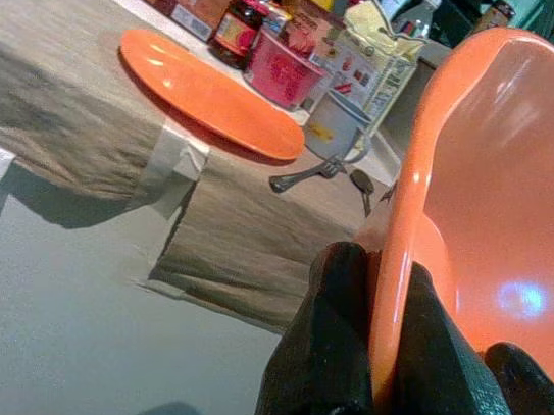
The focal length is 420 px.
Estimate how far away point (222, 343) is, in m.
0.549
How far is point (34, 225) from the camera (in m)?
0.413
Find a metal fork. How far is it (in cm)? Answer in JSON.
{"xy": [305, 176], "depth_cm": 47.9}
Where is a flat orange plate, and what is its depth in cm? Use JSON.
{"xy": [209, 93], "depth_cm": 47.9}
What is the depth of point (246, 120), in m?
0.477
